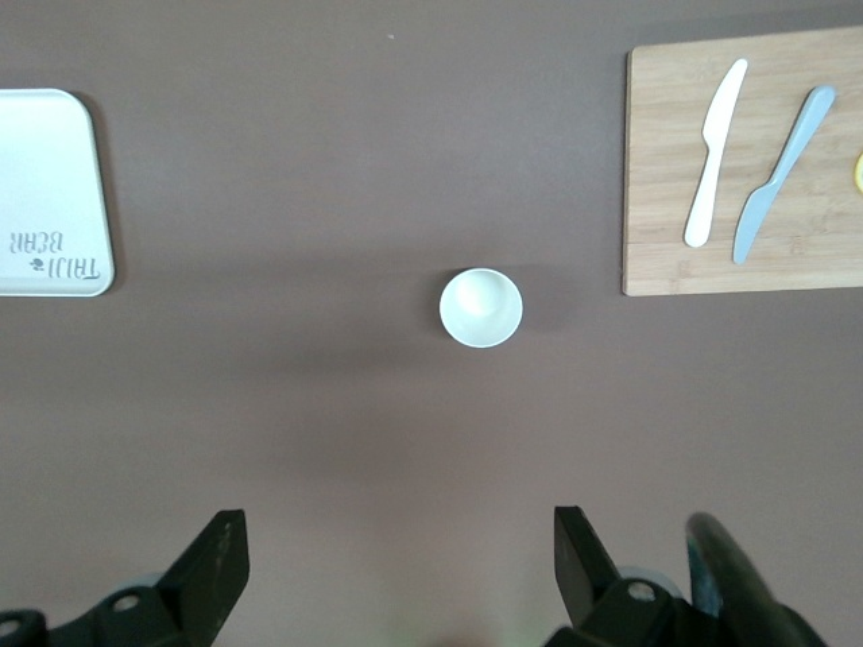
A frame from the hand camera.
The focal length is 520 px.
Measured from the fingertips, the white cup is 15.5 inches away.
